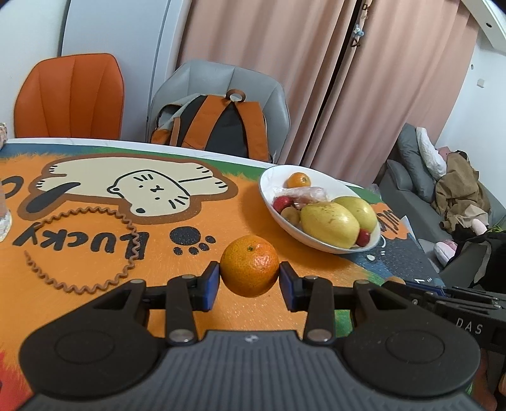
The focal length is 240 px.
What gripper opening do I need for the mandarin at pixel 250,265? Reply in plain English. Answer: I'd say 3.7 cm.
Between the orange chair at pixel 70,95 and the mandarin at pixel 250,265, what's closest to the camera? Reply in plain English. Answer: Going with the mandarin.
What is the distance between the camera and the cartoon cat mat at pixel 95,228? Reply in plain English. Answer: Its depth is about 23.2 cm.
